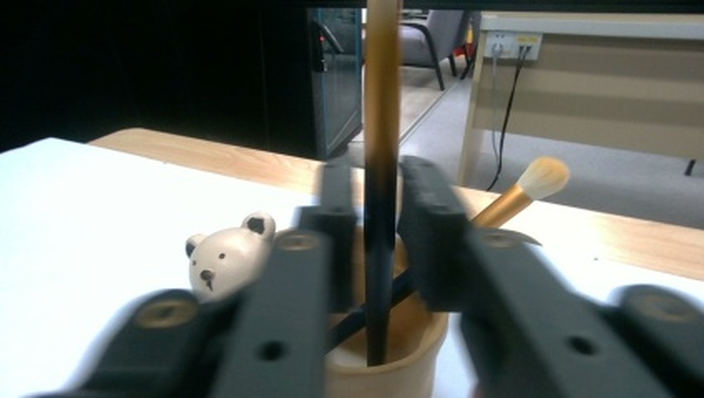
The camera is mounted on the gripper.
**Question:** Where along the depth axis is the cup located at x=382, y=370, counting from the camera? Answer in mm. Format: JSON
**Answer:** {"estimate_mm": 97}

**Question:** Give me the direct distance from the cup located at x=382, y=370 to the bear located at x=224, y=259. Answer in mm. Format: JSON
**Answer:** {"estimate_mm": 53}

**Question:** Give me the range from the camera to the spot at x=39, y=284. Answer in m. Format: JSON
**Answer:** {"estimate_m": 0.235}

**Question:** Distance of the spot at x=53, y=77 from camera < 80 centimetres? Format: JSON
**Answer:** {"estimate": false}

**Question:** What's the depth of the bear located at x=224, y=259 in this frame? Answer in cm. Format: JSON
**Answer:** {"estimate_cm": 10.2}

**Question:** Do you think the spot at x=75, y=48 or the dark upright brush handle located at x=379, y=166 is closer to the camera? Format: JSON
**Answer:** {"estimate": "dark upright brush handle located at x=379, y=166"}

